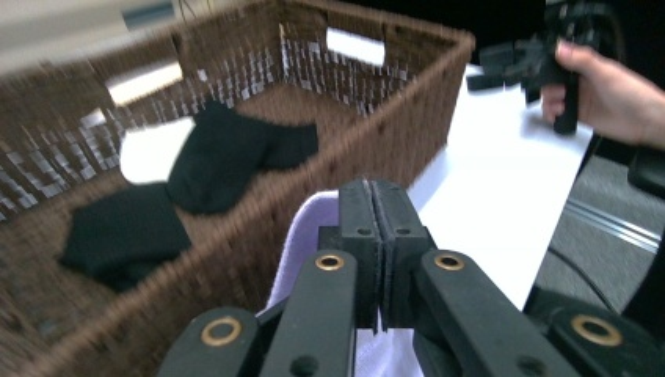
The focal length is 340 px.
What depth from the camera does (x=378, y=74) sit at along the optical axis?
0.388 meters

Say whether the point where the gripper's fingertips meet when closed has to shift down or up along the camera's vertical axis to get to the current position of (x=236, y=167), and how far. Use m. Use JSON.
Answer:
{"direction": "up", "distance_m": 0.028}

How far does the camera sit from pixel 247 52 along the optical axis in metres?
0.421

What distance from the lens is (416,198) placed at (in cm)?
33.7

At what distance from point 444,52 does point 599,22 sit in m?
0.163

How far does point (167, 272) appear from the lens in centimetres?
13.6

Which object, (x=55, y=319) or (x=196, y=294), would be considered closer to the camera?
(x=196, y=294)

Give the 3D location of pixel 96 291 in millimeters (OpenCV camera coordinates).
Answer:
(-178, 77, 253)

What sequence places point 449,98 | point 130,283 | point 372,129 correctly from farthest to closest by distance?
1. point 449,98
2. point 130,283
3. point 372,129

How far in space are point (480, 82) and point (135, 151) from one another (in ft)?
1.233

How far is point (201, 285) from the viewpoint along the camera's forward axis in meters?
0.152

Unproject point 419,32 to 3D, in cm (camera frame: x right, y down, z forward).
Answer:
(8.5, -15.3, 33.3)

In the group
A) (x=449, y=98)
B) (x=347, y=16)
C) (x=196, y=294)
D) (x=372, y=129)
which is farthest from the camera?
(x=347, y=16)

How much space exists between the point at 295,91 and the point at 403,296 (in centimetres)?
42.0

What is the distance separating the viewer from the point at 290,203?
7.17 inches

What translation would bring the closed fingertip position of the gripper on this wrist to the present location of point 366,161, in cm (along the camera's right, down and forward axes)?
(1.3, -2.6, 12.0)

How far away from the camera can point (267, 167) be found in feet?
1.149

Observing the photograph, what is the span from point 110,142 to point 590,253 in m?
1.253

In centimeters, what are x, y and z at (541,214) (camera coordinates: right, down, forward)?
(20.1, 2.5, 32.6)

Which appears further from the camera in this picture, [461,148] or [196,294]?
[461,148]

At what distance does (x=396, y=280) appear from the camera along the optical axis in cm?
8.1

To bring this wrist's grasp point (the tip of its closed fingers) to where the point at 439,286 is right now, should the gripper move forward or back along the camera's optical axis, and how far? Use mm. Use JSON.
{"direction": "back", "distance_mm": 50}

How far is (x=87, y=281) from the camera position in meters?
0.259

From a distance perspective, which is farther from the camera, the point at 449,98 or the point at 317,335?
the point at 449,98

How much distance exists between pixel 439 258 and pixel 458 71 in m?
0.282

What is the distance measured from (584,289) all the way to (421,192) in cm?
92.3

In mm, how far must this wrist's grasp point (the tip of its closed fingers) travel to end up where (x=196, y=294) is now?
90
